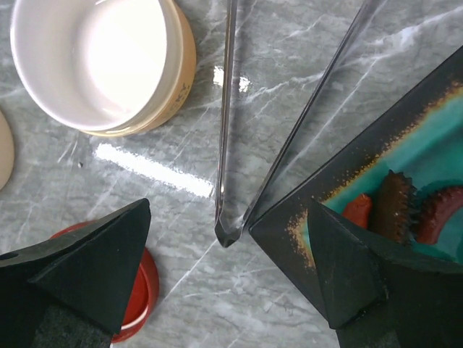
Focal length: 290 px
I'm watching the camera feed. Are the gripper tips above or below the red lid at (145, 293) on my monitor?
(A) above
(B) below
A
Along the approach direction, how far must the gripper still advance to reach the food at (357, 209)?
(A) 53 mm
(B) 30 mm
B
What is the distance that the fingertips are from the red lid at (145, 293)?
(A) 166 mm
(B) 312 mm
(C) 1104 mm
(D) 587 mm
A
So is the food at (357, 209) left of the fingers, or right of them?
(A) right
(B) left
A
